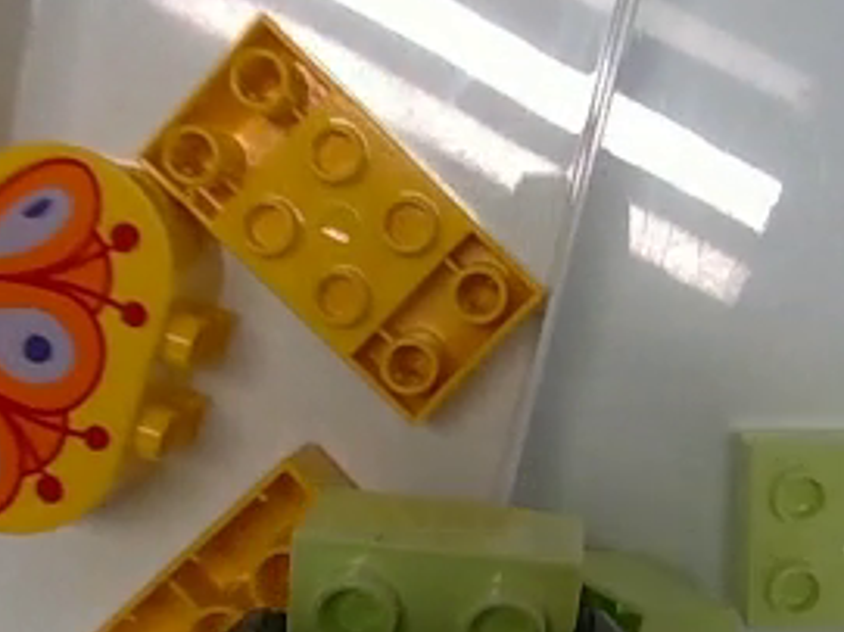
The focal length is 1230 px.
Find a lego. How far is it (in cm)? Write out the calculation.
Position in the image: (275, 157)
Edges: (200, 88), (484, 359)
Apparent span = sqrt((484 - 200)^2 + (359 - 88)^2) = 393 px
Real span ≈ 6.3 cm
Distance = focal length * real span / apparent span = 1230 * 6.3 / 393 = 19.7 cm
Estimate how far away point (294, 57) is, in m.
0.193
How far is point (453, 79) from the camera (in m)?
0.210
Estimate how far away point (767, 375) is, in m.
0.218
